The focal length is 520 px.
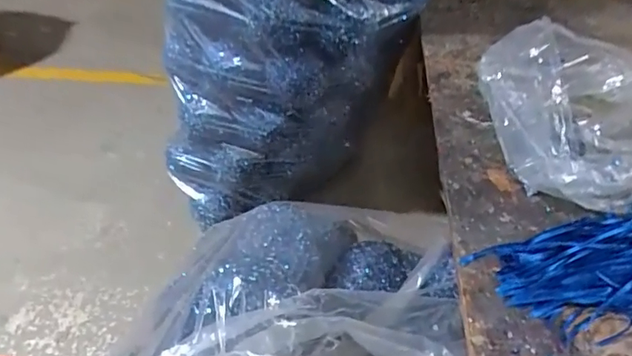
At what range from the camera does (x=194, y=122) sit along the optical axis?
4.197 feet

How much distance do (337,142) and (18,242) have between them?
93.2 centimetres

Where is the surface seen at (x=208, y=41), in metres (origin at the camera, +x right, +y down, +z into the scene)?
(-0.245, -0.308, 1.184)

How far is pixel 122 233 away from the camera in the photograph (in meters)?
1.436

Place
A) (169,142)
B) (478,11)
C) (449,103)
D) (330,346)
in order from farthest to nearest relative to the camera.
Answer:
(169,142) > (478,11) > (449,103) > (330,346)

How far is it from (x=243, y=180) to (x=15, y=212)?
769 mm

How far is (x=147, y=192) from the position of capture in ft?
5.000

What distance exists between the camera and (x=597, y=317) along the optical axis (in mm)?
531

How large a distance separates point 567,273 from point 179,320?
50.7 centimetres

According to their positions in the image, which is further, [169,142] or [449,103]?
[169,142]

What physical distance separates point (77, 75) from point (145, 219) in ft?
3.522

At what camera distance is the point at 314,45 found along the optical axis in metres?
1.055

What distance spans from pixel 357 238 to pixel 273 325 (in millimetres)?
253

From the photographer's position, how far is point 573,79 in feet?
2.330

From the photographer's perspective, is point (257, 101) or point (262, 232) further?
point (257, 101)

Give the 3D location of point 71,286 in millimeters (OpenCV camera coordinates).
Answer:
(-638, 284, 1333)

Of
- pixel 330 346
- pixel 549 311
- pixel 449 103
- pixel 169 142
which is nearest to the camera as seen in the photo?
pixel 549 311

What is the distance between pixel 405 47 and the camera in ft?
3.929

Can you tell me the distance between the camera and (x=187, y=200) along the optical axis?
4.630 feet

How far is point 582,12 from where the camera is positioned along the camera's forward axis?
106.8cm

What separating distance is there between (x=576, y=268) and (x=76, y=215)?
1434 mm

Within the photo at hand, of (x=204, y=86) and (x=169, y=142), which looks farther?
(x=169, y=142)

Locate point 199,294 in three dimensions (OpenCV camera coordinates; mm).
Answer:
(-146, 147, 643)
